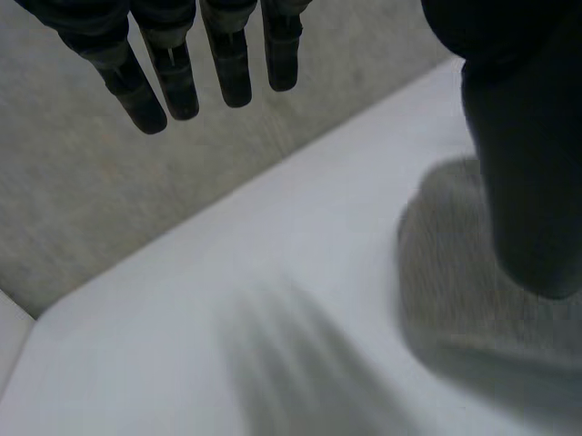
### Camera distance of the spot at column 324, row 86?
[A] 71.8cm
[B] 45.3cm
A

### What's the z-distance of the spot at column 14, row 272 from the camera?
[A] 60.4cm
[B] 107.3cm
A

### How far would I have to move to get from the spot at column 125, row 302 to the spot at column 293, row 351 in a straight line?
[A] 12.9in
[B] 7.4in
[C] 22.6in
A

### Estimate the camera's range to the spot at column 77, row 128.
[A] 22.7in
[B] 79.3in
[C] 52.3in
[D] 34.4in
A

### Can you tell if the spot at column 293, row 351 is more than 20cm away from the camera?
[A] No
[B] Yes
B

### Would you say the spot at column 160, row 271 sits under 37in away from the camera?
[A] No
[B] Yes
B

